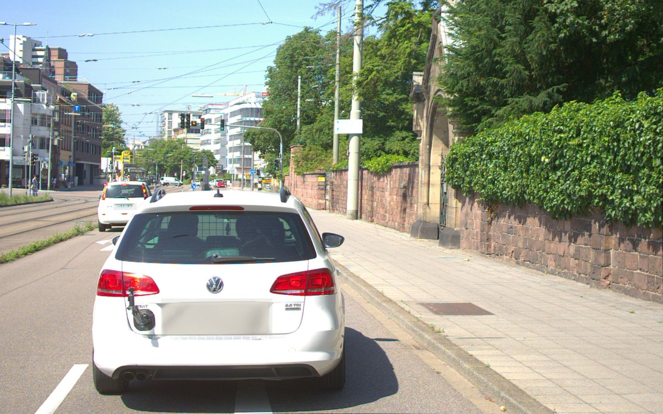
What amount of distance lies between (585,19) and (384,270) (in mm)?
5727

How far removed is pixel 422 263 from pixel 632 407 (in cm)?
1296

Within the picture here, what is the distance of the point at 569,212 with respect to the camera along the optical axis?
17.3 metres

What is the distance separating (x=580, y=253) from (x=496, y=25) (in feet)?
20.1

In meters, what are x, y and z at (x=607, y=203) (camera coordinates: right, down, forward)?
(3.55, 0.00, 15.09)

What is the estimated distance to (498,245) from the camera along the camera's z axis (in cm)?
2214

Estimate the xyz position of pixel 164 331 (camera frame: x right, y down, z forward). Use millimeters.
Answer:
(-974, 755, 7007)

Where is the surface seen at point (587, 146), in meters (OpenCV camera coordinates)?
(3.40, -0.73, 15.59)

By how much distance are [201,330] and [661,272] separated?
838cm

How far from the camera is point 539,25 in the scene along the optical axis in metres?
21.9

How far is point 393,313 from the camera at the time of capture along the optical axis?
523 inches

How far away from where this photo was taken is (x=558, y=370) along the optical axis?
897cm

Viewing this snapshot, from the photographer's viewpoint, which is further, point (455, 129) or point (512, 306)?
point (455, 129)

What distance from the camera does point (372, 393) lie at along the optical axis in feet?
27.7

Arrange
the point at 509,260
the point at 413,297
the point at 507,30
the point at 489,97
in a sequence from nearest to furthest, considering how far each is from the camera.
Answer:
1. the point at 413,297
2. the point at 509,260
3. the point at 507,30
4. the point at 489,97

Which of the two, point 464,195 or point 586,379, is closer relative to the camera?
point 586,379

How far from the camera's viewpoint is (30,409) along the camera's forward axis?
796 cm

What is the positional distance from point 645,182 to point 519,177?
5.89 m

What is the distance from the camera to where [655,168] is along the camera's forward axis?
1329cm

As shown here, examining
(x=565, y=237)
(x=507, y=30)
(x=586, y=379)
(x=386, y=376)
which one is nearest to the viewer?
(x=586, y=379)

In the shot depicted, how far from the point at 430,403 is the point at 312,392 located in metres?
0.83

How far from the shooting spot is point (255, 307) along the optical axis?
7.42 meters

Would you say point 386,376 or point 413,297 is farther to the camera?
point 413,297
